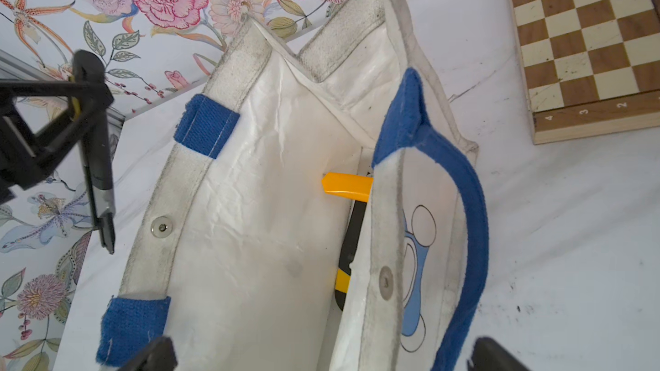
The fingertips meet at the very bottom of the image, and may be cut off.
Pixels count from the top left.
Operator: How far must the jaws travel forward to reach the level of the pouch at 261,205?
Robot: Depth-wise, along the approach, the pouch at 261,205 lies in front of the fingers by 7.3 in.
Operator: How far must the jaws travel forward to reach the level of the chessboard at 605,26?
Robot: Depth-wise, along the approach, the chessboard at 605,26 lies in front of the fingers by 10.4 in.
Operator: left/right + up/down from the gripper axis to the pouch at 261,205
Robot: To line the gripper up with the pouch at 261,205 in its own frame, it should move 2.3 in left and 2.3 in down.
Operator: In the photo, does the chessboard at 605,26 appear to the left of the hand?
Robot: No.
